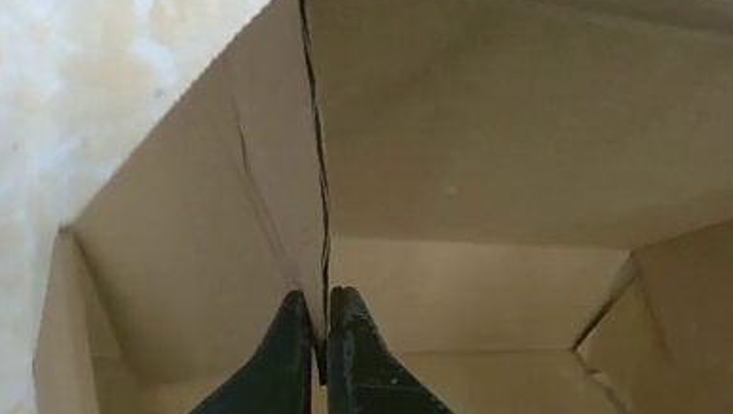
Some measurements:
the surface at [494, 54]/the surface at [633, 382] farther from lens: The surface at [633, 382]
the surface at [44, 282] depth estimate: 30 cm
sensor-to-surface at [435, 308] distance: 33 cm
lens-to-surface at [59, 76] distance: 32 cm
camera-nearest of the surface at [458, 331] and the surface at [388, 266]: The surface at [388, 266]
